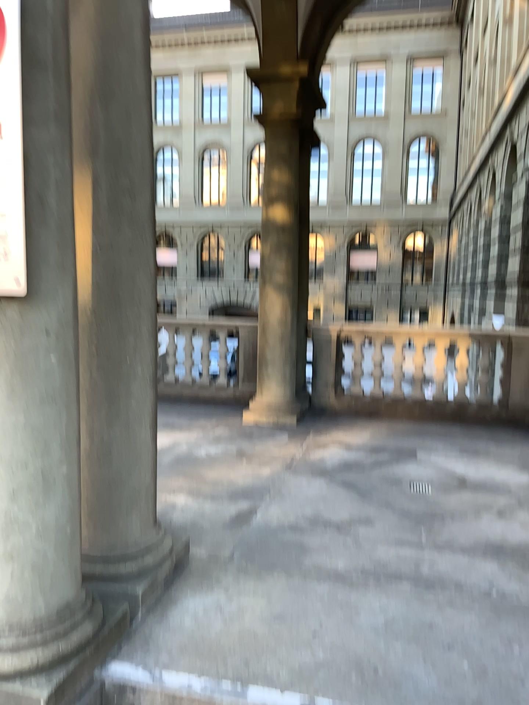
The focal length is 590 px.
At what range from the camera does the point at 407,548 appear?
9.94ft

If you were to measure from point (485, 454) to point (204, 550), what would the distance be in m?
2.71

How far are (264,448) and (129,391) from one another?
2437 mm

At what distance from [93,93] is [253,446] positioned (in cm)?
323

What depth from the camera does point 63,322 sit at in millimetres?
2020

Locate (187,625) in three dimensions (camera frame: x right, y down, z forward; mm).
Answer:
(-311, 1149, 2398)

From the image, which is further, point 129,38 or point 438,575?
point 438,575

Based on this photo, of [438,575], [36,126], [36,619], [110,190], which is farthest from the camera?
[438,575]

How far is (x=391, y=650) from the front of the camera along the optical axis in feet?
7.31

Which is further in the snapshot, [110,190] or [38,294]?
[110,190]

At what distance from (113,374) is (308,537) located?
1.43m

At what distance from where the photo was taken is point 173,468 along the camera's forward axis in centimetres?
416

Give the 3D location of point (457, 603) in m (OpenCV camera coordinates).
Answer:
(0.85, 1.14, 2.57)

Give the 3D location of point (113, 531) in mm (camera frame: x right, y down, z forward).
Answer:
(-688, 855, 2678)

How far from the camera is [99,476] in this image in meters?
2.62

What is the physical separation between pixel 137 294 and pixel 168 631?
1415mm

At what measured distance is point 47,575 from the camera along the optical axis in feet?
6.70

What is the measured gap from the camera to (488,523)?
3246 mm

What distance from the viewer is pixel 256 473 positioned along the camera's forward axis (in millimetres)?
4176

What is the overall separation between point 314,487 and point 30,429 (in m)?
2.34

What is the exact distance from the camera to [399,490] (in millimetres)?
3805

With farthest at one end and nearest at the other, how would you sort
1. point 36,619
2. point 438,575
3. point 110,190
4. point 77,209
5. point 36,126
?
point 438,575, point 110,190, point 77,209, point 36,619, point 36,126
